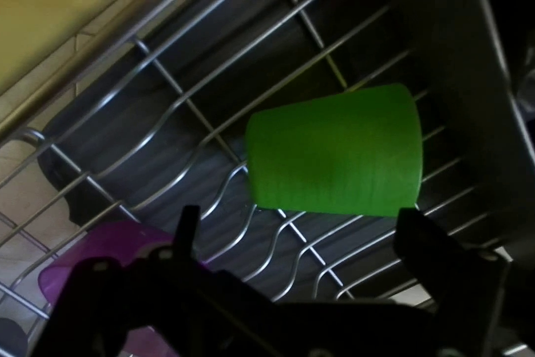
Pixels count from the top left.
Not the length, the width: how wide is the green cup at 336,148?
8.5 centimeters or so.
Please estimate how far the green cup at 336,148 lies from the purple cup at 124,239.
Close to 13.8 centimeters.
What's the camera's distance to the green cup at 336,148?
It's roughly 18.2 centimeters from the lens.
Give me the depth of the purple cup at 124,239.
Close to 22.8 centimeters.
